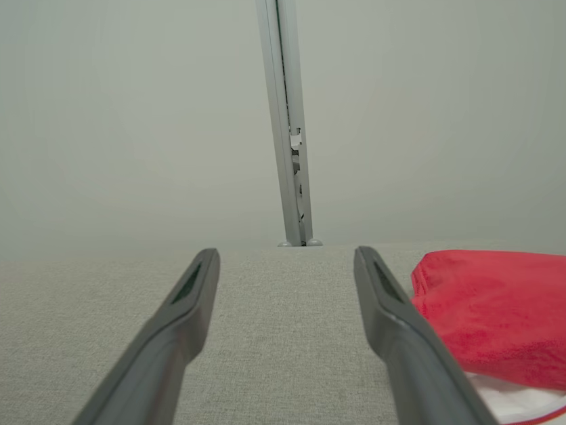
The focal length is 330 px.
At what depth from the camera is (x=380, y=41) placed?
0.64 metres

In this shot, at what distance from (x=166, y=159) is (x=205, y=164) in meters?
0.09

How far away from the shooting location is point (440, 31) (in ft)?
2.04

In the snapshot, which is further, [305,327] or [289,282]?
[289,282]

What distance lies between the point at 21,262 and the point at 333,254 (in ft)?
1.81

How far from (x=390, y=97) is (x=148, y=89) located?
0.51 metres

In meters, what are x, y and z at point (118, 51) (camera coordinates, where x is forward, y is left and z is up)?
(0.706, 0.346, 0.336)

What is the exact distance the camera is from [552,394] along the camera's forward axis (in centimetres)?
19.3

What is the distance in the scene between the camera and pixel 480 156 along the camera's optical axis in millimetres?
683

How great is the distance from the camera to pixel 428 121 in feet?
2.22

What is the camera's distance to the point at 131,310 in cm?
36.7

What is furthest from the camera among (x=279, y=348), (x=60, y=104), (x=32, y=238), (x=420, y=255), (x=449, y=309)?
(x=32, y=238)

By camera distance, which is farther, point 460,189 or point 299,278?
point 460,189

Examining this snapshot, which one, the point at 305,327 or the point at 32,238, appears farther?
the point at 32,238

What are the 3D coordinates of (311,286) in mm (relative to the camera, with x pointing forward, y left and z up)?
(377, -31, -85)

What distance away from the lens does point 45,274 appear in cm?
50.5

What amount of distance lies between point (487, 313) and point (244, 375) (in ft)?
0.61

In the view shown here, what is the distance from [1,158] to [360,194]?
34.71 inches

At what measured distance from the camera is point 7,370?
29.7 centimetres

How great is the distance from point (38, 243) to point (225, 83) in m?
0.67

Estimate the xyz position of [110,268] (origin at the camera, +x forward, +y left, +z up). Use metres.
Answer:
(0.499, 0.263, -0.084)

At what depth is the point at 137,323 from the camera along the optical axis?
341 millimetres

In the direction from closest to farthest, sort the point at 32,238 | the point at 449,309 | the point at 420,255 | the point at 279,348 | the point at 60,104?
the point at 449,309
the point at 279,348
the point at 420,255
the point at 60,104
the point at 32,238
